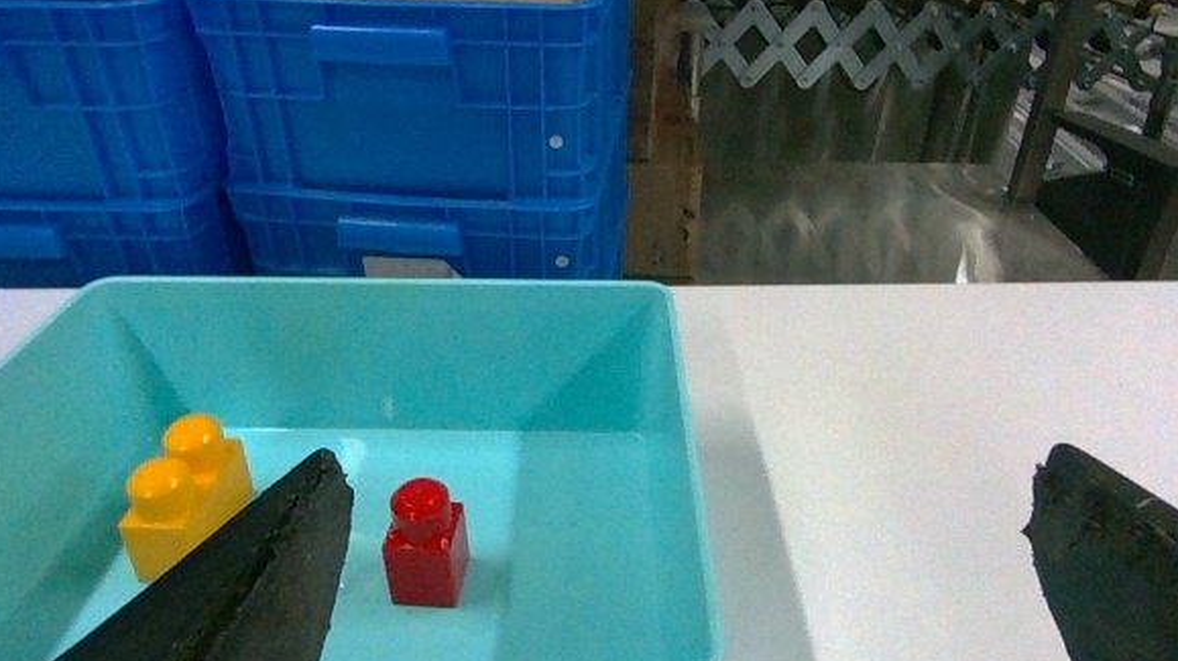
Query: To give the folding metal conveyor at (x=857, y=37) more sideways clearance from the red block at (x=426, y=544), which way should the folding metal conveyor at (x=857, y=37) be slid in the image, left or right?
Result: right
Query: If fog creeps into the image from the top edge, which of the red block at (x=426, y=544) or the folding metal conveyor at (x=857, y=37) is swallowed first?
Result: the folding metal conveyor
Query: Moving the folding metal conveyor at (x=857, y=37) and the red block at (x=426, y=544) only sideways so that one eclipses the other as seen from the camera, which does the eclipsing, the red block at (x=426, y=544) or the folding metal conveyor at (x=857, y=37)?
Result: the red block
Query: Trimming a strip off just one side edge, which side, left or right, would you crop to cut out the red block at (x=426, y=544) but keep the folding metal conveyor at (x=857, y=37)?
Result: left
